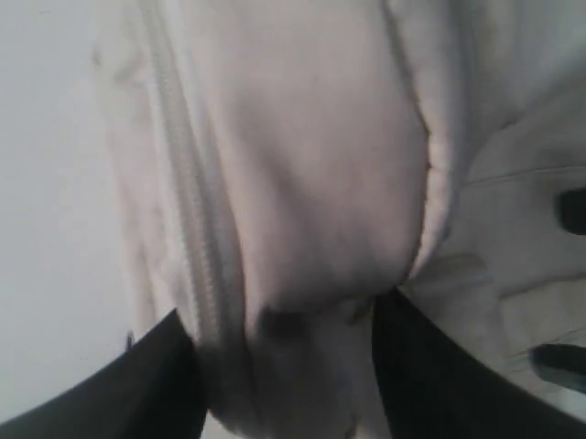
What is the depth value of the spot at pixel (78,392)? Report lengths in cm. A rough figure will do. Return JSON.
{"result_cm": 7}
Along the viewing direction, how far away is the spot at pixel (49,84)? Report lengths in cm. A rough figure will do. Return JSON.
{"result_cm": 25}
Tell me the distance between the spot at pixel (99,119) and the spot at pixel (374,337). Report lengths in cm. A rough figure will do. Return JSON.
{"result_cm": 20}
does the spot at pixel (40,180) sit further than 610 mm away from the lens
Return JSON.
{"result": false}
